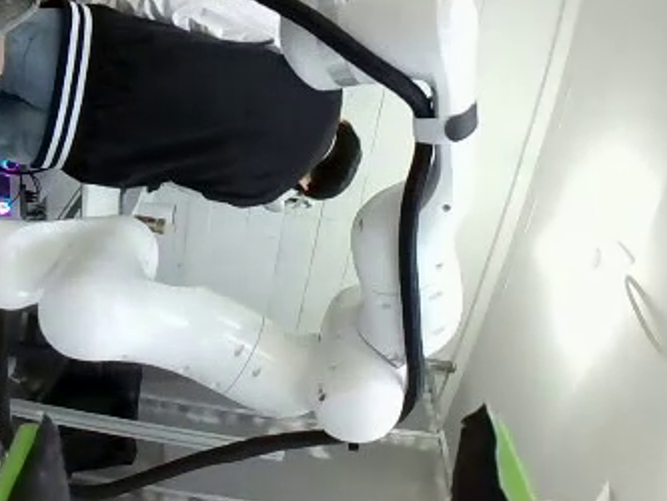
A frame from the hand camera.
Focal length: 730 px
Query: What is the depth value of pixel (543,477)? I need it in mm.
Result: 2975
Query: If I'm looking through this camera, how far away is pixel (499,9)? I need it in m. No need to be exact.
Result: 3.19
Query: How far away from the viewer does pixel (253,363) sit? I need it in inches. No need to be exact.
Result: 31
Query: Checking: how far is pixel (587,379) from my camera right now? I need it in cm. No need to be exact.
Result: 273
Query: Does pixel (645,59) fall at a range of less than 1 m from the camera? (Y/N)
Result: N.
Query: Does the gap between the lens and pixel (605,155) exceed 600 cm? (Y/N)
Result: N.
